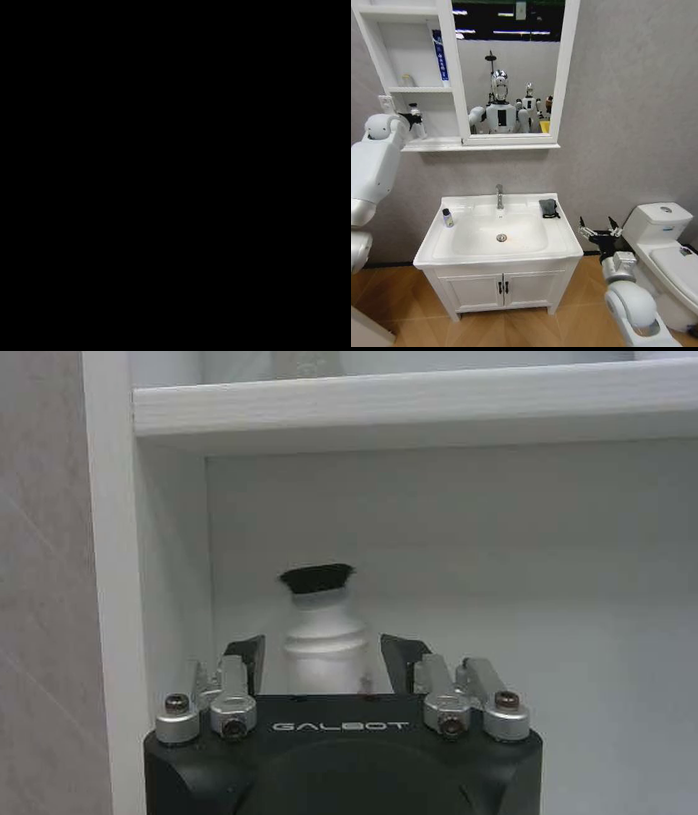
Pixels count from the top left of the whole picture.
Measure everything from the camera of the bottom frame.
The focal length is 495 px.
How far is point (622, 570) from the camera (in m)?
0.252
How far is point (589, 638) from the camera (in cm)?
25.7
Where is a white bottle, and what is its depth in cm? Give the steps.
Location: (323, 637)
Edge pixels: (287, 635), (364, 626)
Apparent span = sqrt((364 - 287)^2 + (635 - 626)^2) = 78 px
True span ≈ 3.3 cm
Depth = focal length * true span / apparent span = 495 * 3.3 / 78 = 20.9 cm
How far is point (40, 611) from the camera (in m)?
0.297
